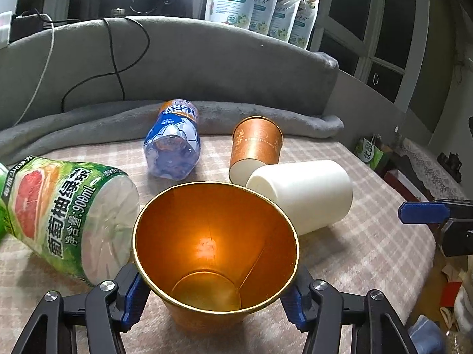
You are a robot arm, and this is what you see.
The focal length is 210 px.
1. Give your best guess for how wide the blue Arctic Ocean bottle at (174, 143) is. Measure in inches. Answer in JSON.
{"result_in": 2.4}
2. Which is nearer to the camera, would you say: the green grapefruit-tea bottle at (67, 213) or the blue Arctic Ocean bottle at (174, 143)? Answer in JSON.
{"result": "green grapefruit-tea bottle"}
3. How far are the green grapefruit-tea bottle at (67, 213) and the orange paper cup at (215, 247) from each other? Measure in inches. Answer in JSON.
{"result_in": 3.6}
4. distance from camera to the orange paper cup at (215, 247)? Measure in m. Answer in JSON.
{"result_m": 0.130}
